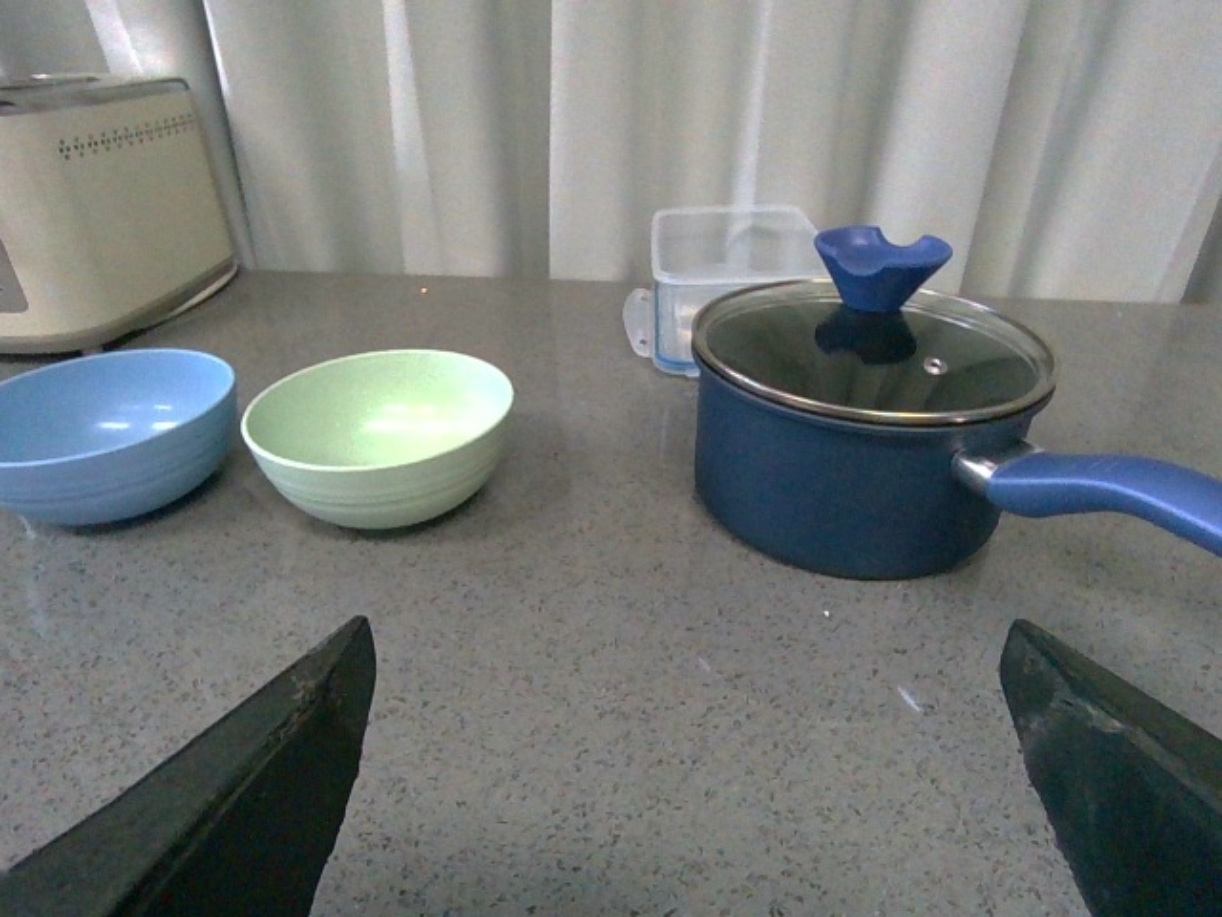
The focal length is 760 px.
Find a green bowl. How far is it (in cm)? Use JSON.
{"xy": [379, 432], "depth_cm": 44.2}
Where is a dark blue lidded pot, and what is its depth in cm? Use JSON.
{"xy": [869, 447], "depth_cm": 30.9}
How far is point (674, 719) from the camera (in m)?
0.282
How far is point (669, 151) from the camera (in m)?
0.694
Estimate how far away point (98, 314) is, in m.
0.574
